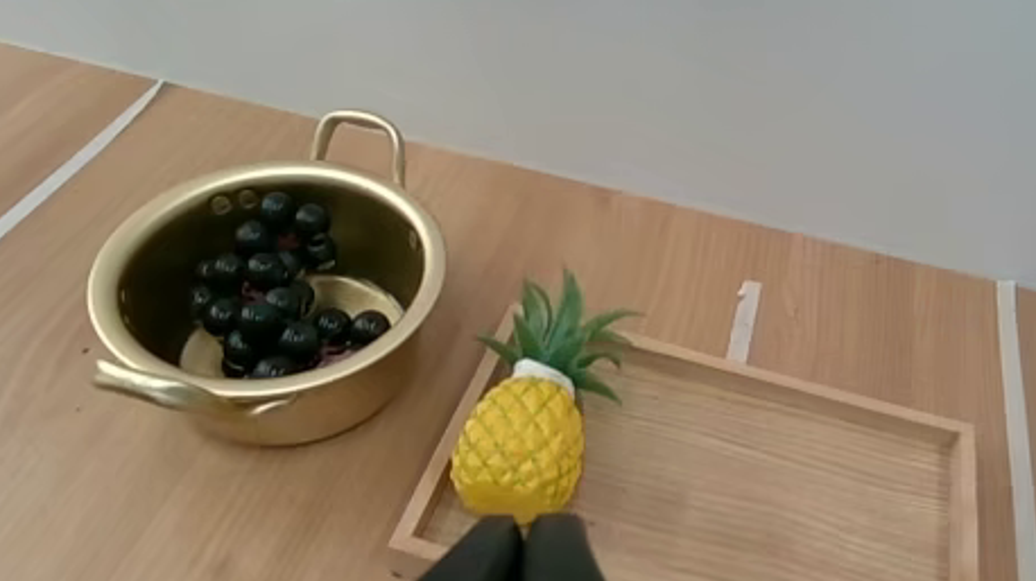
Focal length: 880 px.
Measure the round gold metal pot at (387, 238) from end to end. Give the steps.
Real span: about 17.1 cm
Opposite edges: (99, 384), (434, 226)
Apparent span = sqrt((434 - 99)^2 + (384 - 226)^2) = 370 px
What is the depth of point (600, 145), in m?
0.585
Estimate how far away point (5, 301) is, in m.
0.487
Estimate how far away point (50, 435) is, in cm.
43.2
